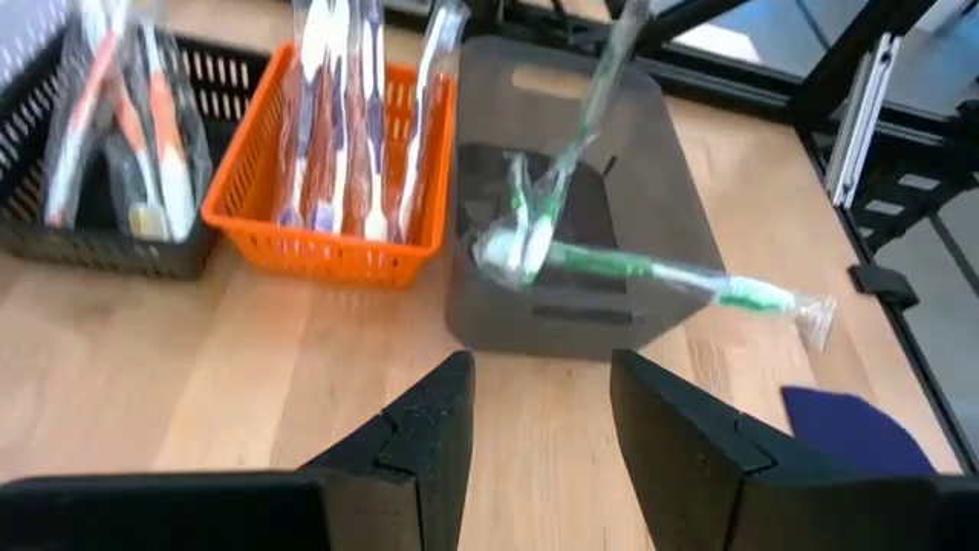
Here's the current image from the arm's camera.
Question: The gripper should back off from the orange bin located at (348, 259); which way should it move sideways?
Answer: Right.

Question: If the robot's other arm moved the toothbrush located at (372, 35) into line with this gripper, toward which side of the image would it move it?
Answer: Right.

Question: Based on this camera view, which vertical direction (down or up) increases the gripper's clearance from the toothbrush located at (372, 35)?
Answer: Down.

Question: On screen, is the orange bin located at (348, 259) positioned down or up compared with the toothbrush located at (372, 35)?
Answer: Down.

